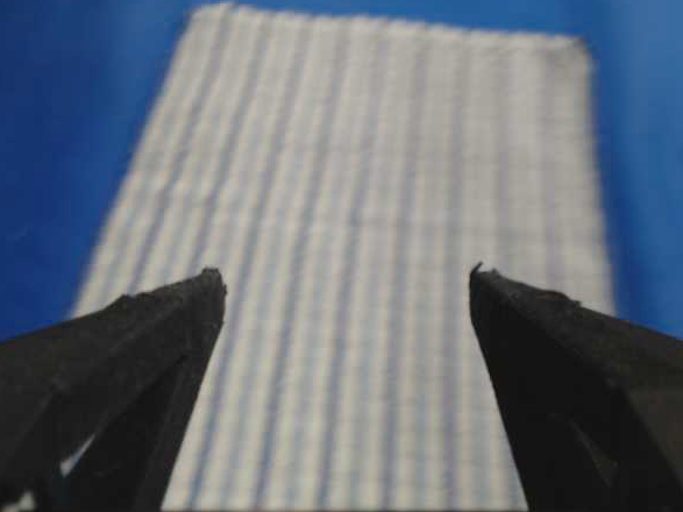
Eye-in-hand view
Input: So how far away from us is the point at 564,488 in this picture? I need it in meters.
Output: 0.123 meters
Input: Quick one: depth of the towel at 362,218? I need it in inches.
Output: 15.4 inches
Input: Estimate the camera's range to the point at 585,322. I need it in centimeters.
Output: 11.9 centimeters
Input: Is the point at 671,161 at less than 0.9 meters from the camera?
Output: Yes
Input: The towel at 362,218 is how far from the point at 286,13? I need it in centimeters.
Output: 19.2 centimeters
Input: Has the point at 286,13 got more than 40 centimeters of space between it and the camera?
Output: Yes
